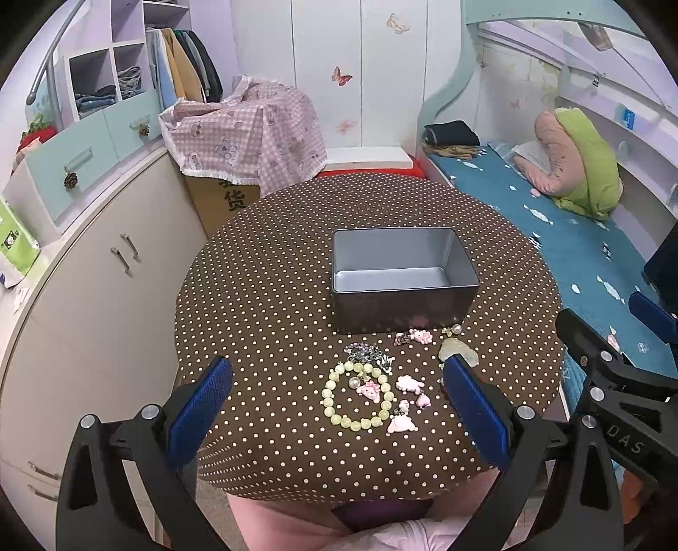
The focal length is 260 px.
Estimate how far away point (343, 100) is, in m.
1.363
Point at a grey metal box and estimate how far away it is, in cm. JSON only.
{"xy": [394, 278], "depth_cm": 32.7}
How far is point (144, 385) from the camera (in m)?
0.687
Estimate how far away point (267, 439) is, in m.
0.204
